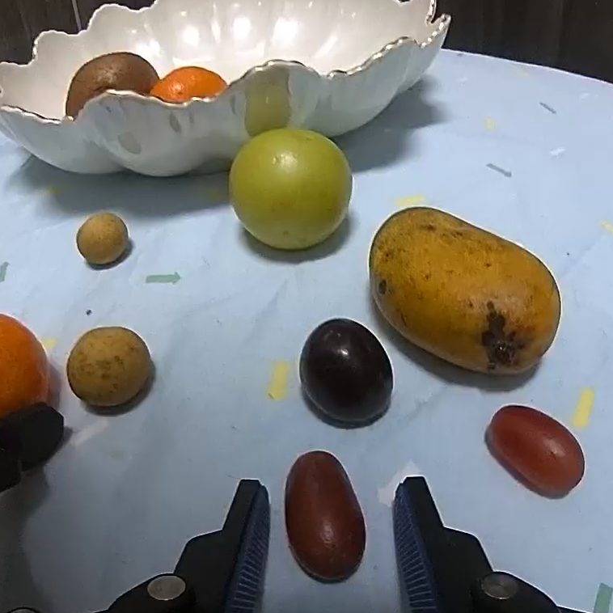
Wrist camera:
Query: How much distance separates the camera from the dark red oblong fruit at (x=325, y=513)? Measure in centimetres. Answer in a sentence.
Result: From the lens, the dark red oblong fruit at (x=325, y=513) is about 11.2 cm away.
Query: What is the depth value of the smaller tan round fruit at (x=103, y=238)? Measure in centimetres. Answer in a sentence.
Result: The camera sees the smaller tan round fruit at (x=103, y=238) at a depth of 18.6 cm.
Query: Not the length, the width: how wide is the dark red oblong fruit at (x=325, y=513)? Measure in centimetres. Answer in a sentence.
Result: The dark red oblong fruit at (x=325, y=513) measures 1.9 cm across.
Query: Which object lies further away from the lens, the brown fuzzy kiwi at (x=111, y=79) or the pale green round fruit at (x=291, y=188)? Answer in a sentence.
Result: Measured from the camera, the farther of the brown fuzzy kiwi at (x=111, y=79) and the pale green round fruit at (x=291, y=188) is the brown fuzzy kiwi.
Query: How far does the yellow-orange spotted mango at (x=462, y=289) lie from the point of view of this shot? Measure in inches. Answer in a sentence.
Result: The distance from the camera to the yellow-orange spotted mango at (x=462, y=289) is 5.2 in.
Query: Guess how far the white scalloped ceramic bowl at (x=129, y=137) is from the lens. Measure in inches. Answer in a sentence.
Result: The white scalloped ceramic bowl at (x=129, y=137) is at a depth of 7.0 in.
